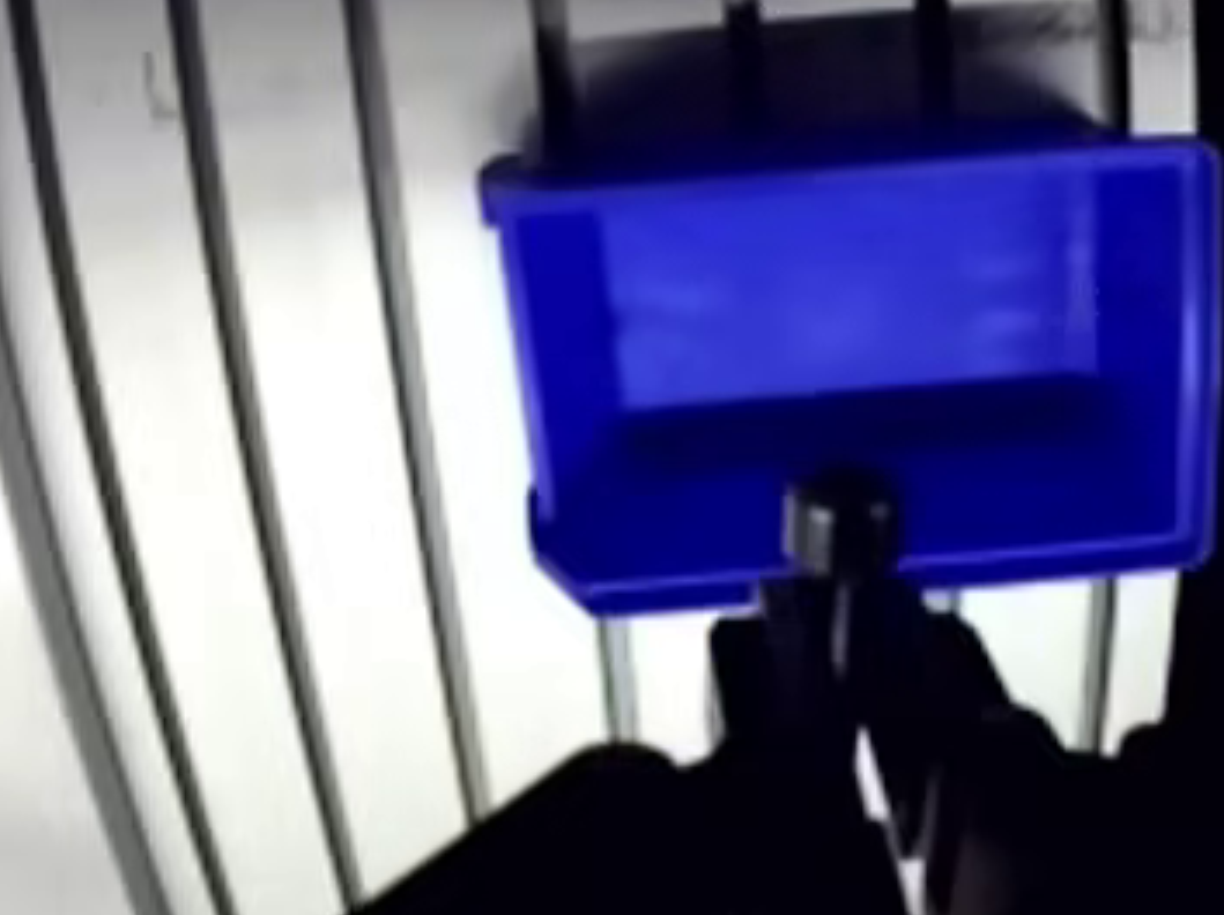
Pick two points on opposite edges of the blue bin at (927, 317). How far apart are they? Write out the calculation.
Actual size ≈ 16.9 cm
Edges: (526, 389), (1215, 361)
Size in the image = sqrt((1215 - 526)^2 + (389 - 361)^2) = 690 px
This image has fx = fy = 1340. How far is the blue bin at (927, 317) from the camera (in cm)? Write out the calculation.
Depth = focal length * actual size / size in the image = 1340 * 16.9 / 690 = 32.8 cm
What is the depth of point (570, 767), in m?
0.130
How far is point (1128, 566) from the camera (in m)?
0.302
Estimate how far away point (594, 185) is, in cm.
28.0
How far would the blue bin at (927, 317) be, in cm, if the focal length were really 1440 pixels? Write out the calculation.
Depth = focal length * actual size / size in the image = 1440 * 16.9 / 690 = 35.3 cm
